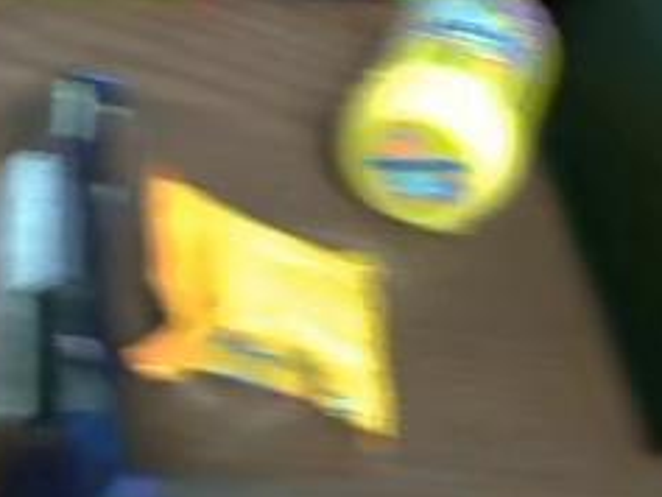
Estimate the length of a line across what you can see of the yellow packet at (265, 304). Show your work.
True size ≈ 6.4 cm
Opposite edges: (148, 274), (384, 335)
Size in the image = sqrt((384 - 148)^2 + (335 - 274)^2) = 244 px
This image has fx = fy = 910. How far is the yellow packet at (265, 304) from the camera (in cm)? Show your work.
Distance = focal length * true size / size in the image = 910 * 6.4 / 244 = 23.9 cm
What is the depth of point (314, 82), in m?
0.344
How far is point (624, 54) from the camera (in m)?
0.337
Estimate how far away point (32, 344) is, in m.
0.208
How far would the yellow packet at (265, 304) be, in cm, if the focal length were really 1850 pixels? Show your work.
Distance = focal length * true size / size in the image = 1850 * 6.4 / 244 = 48.5 cm
